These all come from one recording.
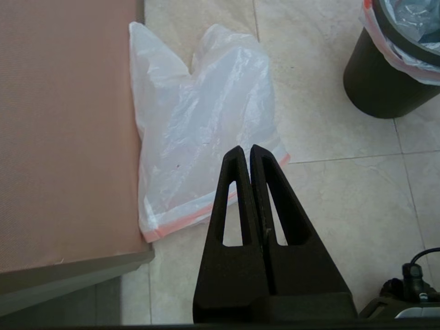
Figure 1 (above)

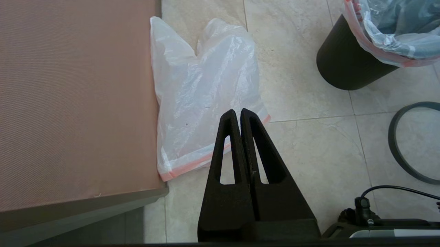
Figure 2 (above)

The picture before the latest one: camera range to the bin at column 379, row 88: 0.64 meters
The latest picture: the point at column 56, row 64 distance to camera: 0.25 meters
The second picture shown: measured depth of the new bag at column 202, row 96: 0.58 meters
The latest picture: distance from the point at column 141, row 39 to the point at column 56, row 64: 0.33 meters
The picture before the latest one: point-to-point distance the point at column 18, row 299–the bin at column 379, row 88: 0.71 meters
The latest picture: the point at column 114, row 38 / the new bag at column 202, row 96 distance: 0.25 meters
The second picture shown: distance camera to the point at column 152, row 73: 0.60 meters
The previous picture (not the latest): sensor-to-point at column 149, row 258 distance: 0.62 meters
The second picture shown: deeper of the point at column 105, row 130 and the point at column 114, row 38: the point at column 114, row 38
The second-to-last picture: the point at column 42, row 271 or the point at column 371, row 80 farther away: the point at column 371, row 80
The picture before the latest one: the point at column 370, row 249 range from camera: 0.66 meters
